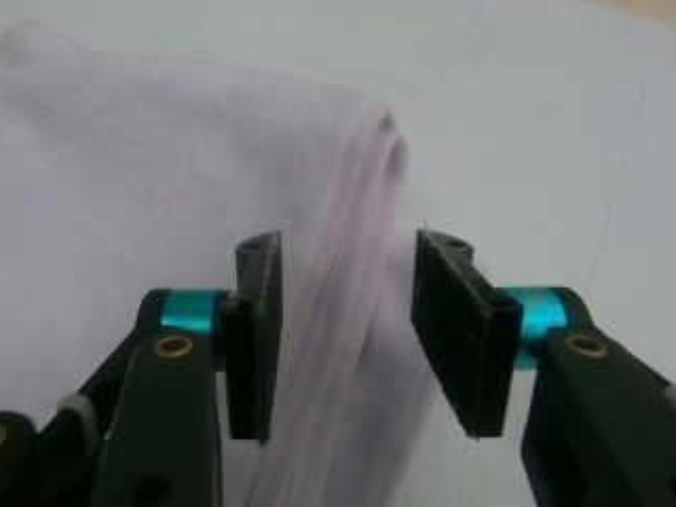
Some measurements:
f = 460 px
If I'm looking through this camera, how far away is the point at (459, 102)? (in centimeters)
19.2 centimeters.
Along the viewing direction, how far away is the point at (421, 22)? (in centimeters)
22.0 centimeters.
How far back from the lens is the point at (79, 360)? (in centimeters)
12.1 centimeters.
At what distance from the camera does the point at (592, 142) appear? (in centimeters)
18.2 centimeters.
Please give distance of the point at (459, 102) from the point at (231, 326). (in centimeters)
15.6 centimeters.
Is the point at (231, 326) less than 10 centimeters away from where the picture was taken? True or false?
True.
